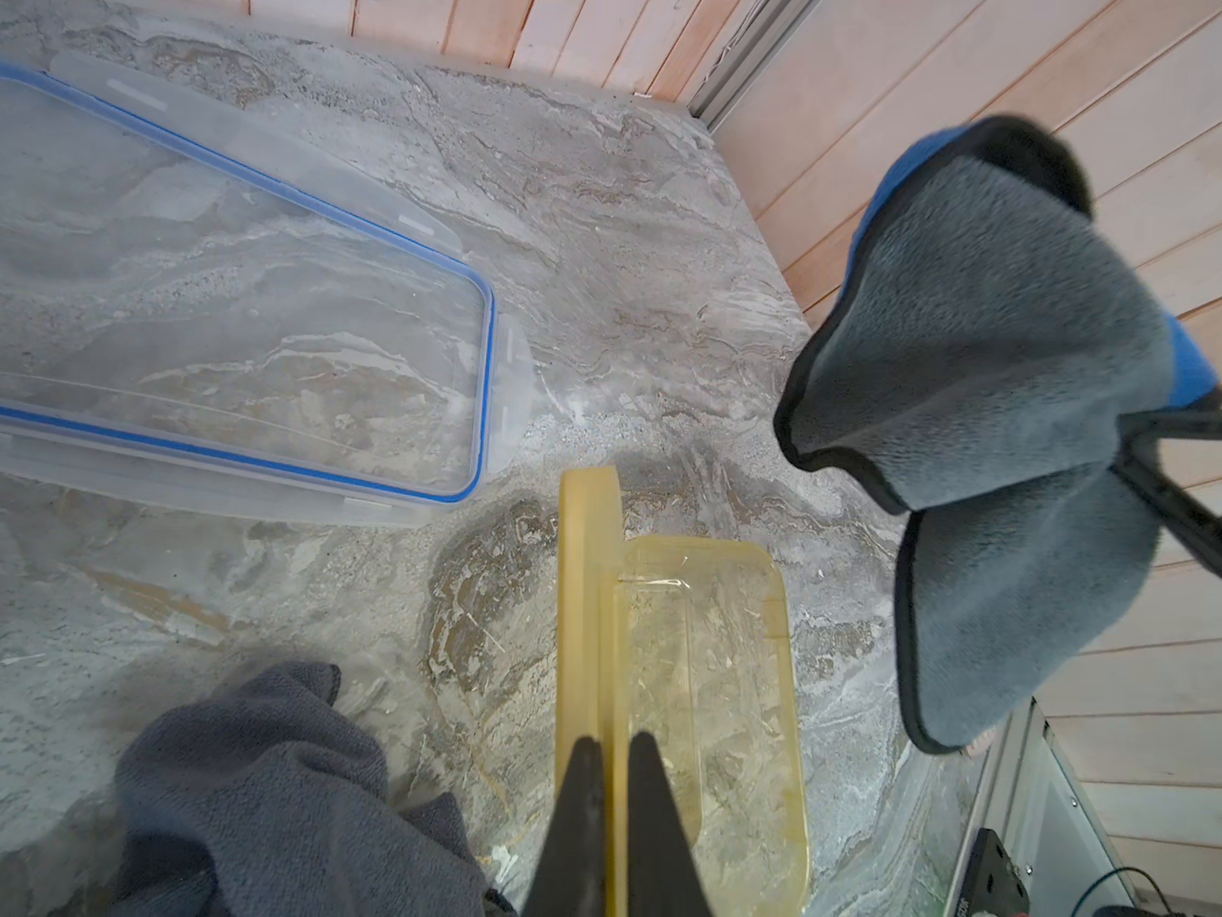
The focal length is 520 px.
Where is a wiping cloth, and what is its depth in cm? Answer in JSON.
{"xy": [983, 354], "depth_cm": 18.6}
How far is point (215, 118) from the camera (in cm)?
26.7
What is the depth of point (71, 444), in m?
0.20
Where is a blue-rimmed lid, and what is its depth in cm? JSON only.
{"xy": [147, 304], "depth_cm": 22.5}
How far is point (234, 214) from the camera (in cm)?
25.8
